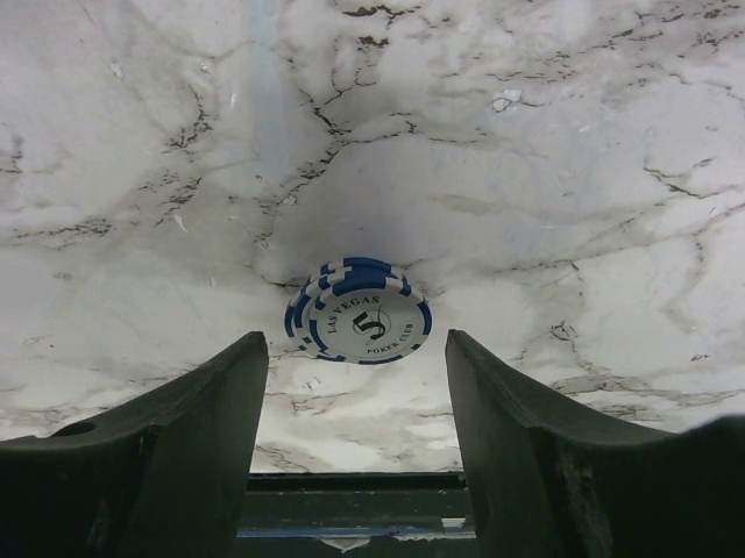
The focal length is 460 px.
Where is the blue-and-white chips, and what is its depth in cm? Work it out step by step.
Location: (359, 312)
Edges: (285, 310), (430, 310)
Apparent size = 430 − 285 = 145 px
Actual size ≈ 4.7 cm
Depth = focal length × actual size ÷ apparent size = 460 × 4.7 ÷ 145 = 14.9 cm
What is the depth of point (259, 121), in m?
0.122
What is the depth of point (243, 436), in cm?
11.3
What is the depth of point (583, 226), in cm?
14.9
